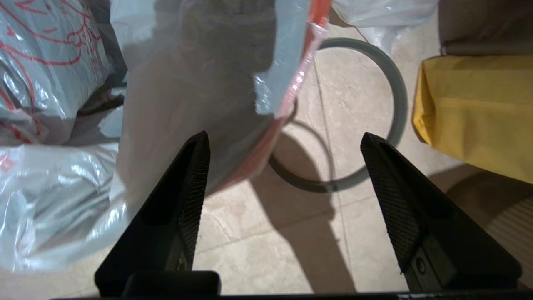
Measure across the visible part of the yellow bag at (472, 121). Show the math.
True size: about 15.6 cm
Edges: (472, 56), (472, 164)
Apparent size = 164 - 56 = 108 px
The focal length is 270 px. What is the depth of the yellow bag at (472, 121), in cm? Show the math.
Distance = focal length * true size / apparent size = 270 * 15.6 / 108 = 39.0 cm
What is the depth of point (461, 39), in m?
0.393
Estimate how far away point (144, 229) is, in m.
0.075
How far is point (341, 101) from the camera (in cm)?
44.8
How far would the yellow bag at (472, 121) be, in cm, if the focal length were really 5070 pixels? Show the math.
Distance = focal length * true size / apparent size = 5070 * 15.6 / 108 = 732.3 cm
